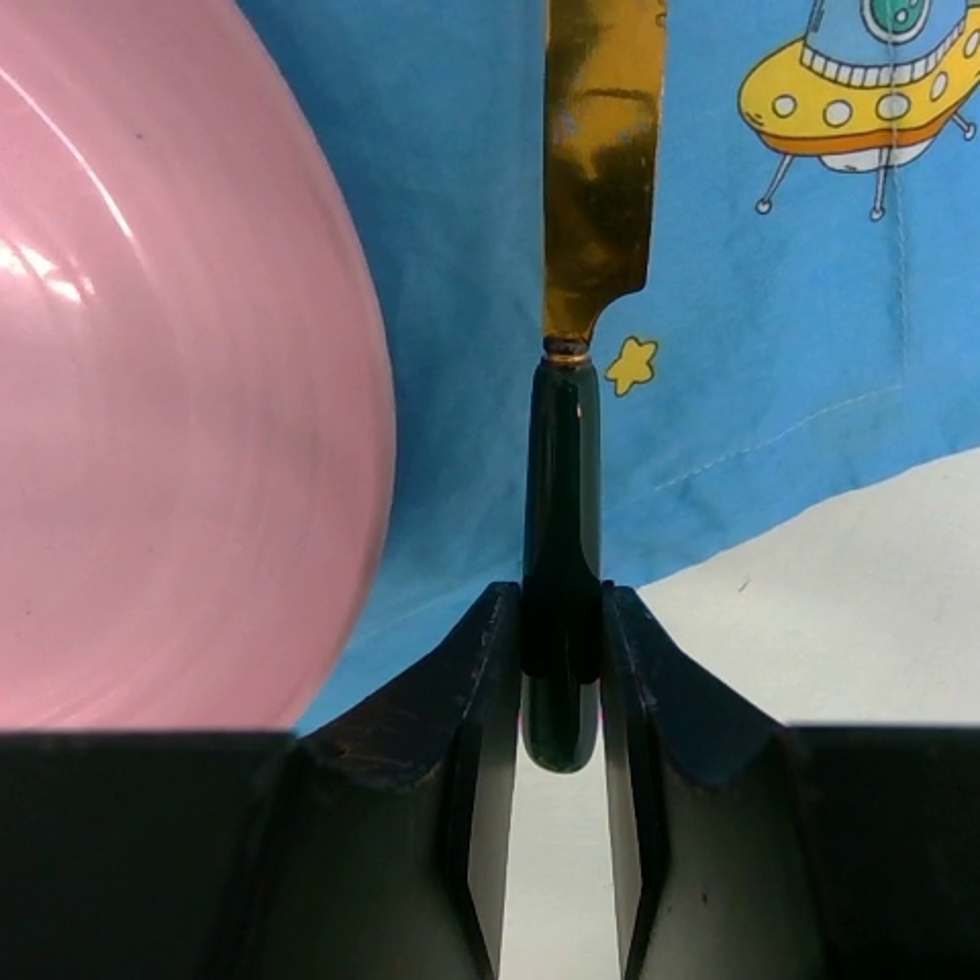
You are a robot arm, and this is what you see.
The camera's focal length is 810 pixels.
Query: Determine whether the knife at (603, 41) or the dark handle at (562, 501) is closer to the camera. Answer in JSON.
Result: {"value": "knife"}
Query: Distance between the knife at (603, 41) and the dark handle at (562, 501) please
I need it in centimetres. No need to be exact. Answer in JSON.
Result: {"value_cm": 6}
